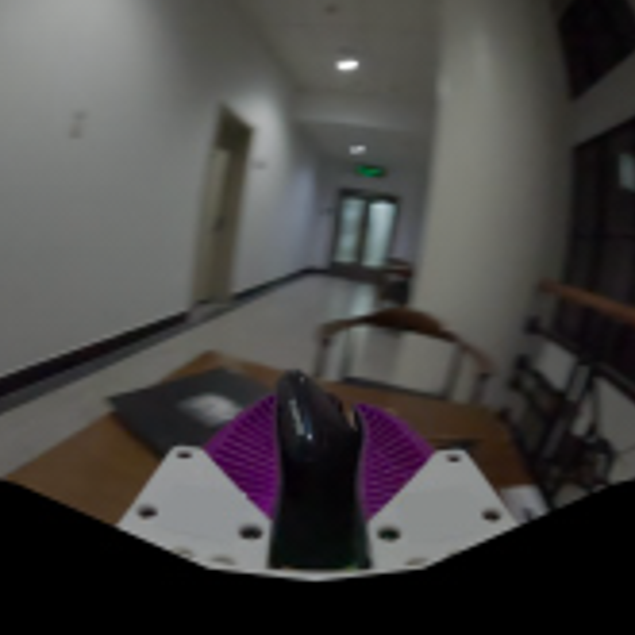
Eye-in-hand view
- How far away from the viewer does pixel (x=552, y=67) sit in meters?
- The image puts pixel (x=552, y=67) at a depth of 1.09 m.
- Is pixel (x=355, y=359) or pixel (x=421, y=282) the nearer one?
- Comparing pixel (x=355, y=359) with pixel (x=421, y=282), the nearer to the camera is pixel (x=421, y=282).
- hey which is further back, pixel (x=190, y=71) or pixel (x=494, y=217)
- From the camera's viewpoint, the farther of pixel (x=190, y=71) and pixel (x=494, y=217) is pixel (x=190, y=71).
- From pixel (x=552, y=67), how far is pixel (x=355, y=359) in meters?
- The distance of pixel (x=552, y=67) from pixel (x=355, y=359) is about 2.82 m.
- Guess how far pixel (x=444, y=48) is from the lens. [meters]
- Relative to the camera, pixel (x=444, y=48) sits at a depth of 1.38 m.
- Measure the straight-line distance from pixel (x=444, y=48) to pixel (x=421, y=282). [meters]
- The Euclidean distance from pixel (x=444, y=48) to pixel (x=421, y=282) measures 1.44 m.
